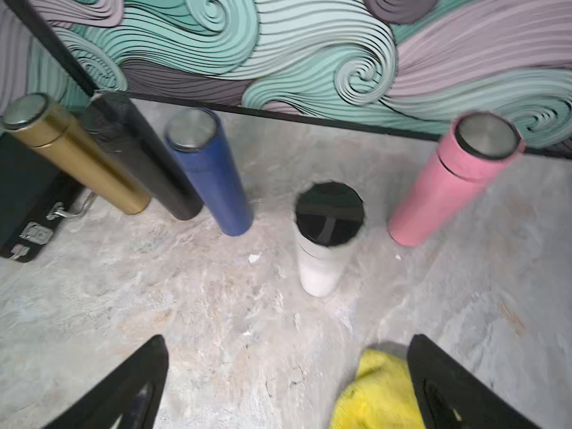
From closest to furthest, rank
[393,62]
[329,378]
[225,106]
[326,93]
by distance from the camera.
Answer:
[329,378] < [393,62] < [326,93] < [225,106]

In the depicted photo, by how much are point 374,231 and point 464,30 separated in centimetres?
32.6

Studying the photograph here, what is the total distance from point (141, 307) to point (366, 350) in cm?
36.8

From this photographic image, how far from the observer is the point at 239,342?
375mm

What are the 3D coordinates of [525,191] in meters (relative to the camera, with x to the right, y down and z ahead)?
(0.443, -0.040, 0.448)

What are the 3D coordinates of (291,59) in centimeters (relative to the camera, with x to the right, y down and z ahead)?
(1.2, -29.2, 48.5)

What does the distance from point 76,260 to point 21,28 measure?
50.8 cm

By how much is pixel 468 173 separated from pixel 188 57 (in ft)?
1.89

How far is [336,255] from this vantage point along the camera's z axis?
0.21 metres

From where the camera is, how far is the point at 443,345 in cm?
35.7

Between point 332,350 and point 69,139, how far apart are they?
0.46 metres

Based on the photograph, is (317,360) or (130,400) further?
(317,360)

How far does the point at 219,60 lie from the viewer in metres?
0.52

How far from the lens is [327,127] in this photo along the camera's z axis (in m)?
0.54

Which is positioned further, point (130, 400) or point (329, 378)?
point (329, 378)

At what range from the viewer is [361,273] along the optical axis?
40.6cm

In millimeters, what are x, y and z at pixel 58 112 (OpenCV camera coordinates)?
(-292, -122, 305)

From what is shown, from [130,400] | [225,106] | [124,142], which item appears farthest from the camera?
[225,106]

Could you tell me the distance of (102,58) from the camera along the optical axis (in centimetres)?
59.6

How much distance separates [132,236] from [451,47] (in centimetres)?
64.6

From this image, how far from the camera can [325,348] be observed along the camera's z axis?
0.36m

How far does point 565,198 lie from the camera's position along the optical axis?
0.44 metres

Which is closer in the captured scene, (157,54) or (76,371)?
(76,371)
